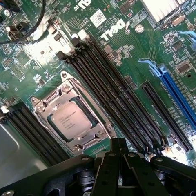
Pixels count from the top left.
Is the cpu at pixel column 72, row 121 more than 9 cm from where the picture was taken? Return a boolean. true
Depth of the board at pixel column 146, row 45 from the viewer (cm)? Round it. 16 cm
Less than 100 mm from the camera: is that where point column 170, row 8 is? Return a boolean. false
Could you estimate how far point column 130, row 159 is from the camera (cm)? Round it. 10 cm
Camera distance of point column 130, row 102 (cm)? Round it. 18 cm
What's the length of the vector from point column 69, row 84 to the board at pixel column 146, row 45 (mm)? 92 mm
